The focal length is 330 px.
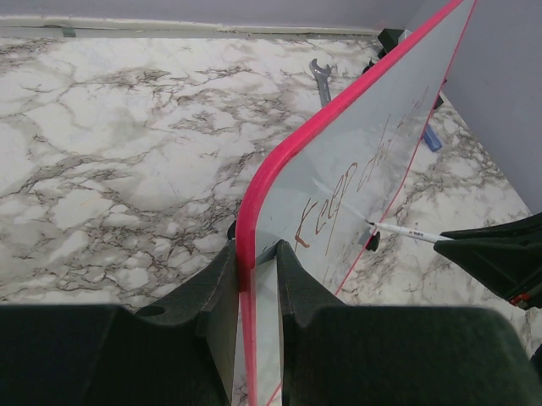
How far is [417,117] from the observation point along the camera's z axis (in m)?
0.349

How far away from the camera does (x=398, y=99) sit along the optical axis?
9.17 inches

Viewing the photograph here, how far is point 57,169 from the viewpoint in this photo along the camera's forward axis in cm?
36.0

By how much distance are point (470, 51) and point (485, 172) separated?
0.965ft

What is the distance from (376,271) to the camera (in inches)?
18.99

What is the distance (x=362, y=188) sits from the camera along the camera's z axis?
26.6cm

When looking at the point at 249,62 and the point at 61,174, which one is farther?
the point at 249,62

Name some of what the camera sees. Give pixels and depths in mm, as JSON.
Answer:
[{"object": "whiteboard", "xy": [364, 144], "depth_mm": 205}]

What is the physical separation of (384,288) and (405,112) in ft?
0.918

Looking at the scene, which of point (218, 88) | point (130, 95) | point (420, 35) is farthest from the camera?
point (218, 88)

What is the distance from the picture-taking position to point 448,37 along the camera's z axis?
298 millimetres

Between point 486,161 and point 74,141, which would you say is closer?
point 74,141

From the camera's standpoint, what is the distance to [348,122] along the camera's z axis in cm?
15.7

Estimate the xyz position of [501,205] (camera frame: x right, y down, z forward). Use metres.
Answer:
(0.490, -0.004, 0.706)

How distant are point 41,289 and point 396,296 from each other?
0.434 m

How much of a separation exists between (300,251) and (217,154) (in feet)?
0.996

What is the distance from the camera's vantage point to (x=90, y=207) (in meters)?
0.356

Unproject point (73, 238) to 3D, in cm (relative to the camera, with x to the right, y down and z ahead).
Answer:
(-20.5, 3.3, 33.6)
